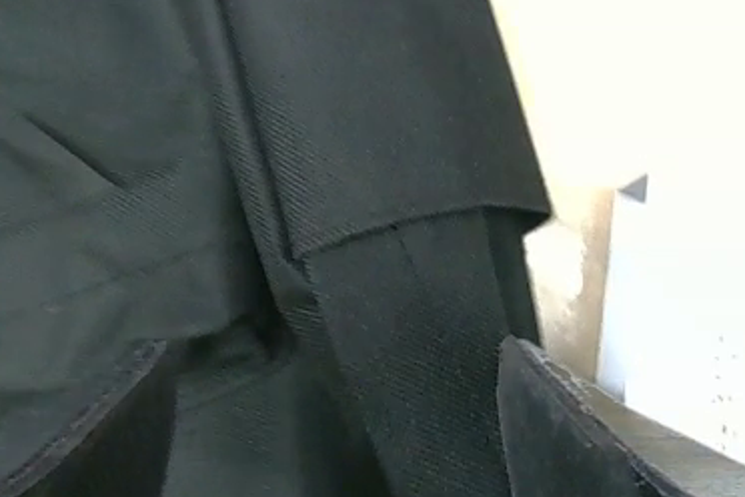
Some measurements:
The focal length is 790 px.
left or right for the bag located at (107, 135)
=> Left.
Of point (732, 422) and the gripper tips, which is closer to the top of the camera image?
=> The gripper tips.
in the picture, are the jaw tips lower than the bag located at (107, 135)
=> Yes.
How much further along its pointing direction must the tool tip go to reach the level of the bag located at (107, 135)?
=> About 7.2 cm.
